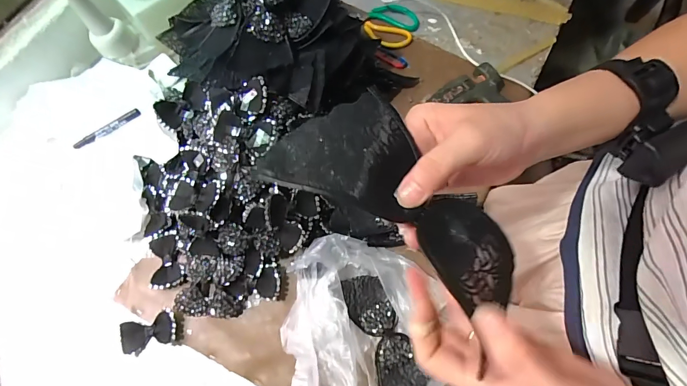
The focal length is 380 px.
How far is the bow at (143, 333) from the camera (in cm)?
58.2
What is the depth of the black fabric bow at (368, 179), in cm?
24.7
